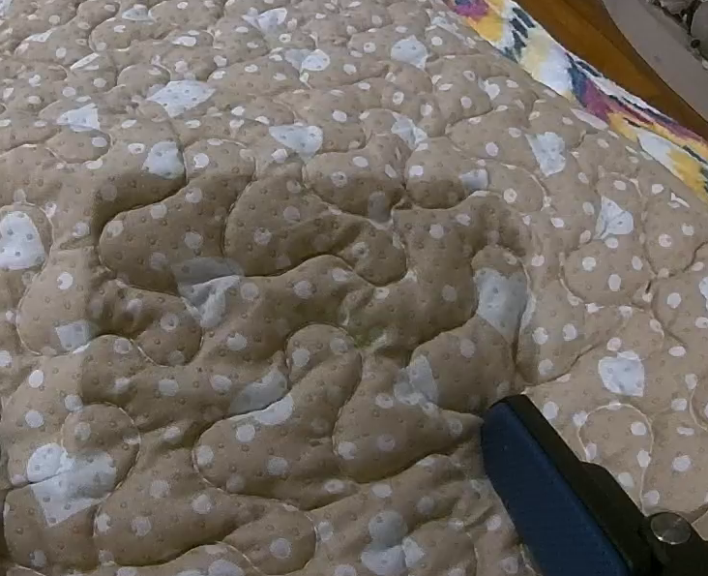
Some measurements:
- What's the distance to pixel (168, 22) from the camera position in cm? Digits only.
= 16.2
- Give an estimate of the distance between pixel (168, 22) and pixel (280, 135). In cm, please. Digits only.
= 6.8
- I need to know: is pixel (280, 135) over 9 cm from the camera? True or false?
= True
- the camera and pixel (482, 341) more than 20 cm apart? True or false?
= False
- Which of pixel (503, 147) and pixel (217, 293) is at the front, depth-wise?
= pixel (217, 293)
